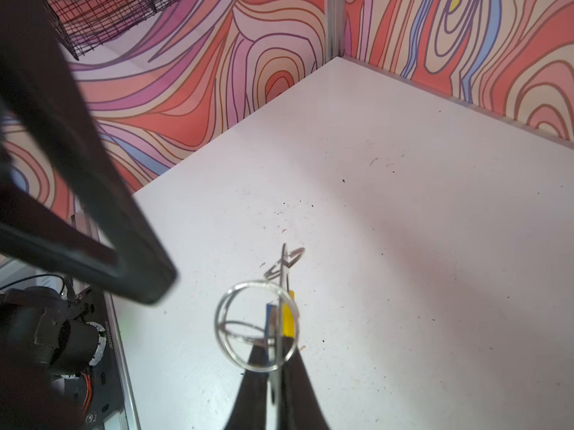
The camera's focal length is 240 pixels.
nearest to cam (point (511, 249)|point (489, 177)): Point (511, 249).
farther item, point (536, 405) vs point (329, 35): Point (329, 35).
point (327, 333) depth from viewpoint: 31.4 cm.
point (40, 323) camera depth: 25.0 cm.
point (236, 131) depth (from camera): 56.5 cm.
